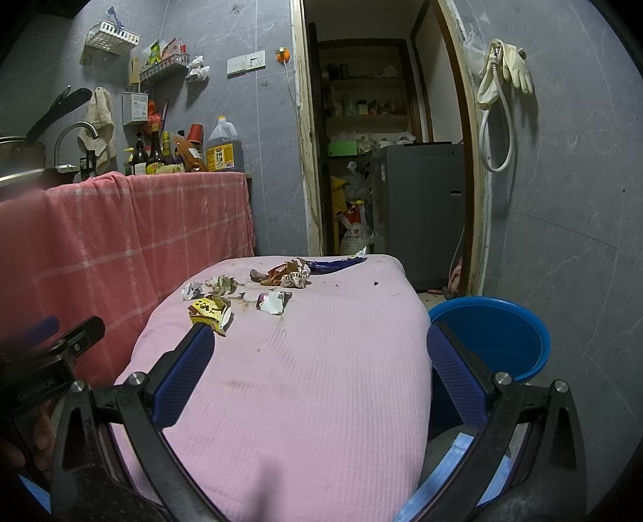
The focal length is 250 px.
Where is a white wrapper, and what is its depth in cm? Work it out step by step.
Position in the image: (273, 301)
Edges: (258, 295), (286, 305)
Size in the image = √((286 - 258)² + (305 - 295)²) = 30 px
Physical size ≈ 4.3 cm
Depth = focal length · physical size / size in the image = 250 · 4.3 / 30 = 35.8 cm
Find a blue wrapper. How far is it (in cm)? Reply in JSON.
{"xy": [336, 264], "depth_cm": 50.0}
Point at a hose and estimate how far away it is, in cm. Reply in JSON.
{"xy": [510, 129], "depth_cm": 60.0}
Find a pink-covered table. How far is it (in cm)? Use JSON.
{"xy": [322, 382], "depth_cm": 21.3}
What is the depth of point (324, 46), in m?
1.677
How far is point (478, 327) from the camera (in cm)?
45.1
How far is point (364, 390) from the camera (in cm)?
20.4
